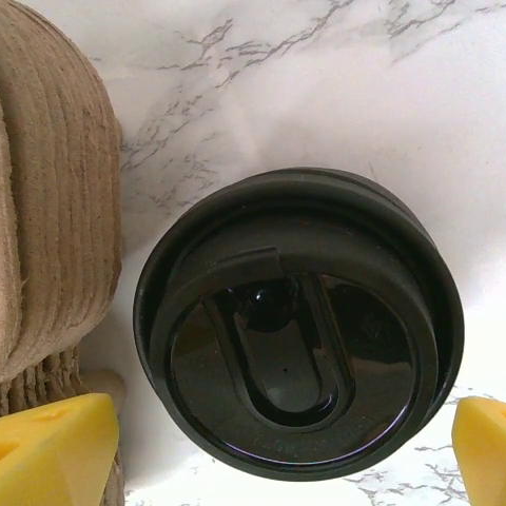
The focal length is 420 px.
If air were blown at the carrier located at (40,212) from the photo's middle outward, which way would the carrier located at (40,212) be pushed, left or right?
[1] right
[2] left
2
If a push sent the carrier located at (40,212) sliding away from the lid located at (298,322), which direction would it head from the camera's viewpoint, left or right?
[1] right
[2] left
2
